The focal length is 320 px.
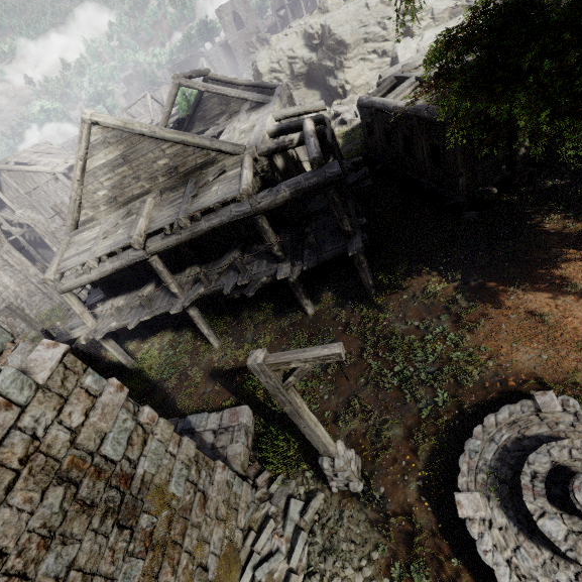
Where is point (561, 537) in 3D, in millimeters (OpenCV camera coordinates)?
(4296, 3922, 5087)

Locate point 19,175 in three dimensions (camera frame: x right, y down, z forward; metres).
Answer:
(-26.75, -11.37, 31.74)

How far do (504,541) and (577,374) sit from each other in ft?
13.1

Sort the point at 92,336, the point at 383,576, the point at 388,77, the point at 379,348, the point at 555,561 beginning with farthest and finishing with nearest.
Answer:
the point at 388,77
the point at 92,336
the point at 379,348
the point at 383,576
the point at 555,561

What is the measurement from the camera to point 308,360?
4859mm

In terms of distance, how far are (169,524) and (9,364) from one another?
375 cm

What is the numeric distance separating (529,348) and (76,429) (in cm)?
969

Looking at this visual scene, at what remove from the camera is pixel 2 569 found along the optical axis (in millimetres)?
3400

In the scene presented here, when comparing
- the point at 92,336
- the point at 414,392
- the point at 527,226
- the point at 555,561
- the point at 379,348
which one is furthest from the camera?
the point at 92,336

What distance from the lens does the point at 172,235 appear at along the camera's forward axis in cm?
1092

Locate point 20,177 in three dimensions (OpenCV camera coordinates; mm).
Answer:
(-26741, -11210, 31847)

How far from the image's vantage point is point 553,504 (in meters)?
5.52

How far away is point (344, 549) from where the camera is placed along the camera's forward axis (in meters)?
6.81

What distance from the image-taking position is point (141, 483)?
5.28 m

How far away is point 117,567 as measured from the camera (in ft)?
14.8

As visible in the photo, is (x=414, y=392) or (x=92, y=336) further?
(x=92, y=336)

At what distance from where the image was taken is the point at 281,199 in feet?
32.3

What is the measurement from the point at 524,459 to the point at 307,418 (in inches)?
172

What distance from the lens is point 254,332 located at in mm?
13233

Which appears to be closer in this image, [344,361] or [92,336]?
[344,361]

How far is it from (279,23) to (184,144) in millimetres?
55510

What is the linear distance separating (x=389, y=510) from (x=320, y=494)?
165cm

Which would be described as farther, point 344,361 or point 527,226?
point 527,226
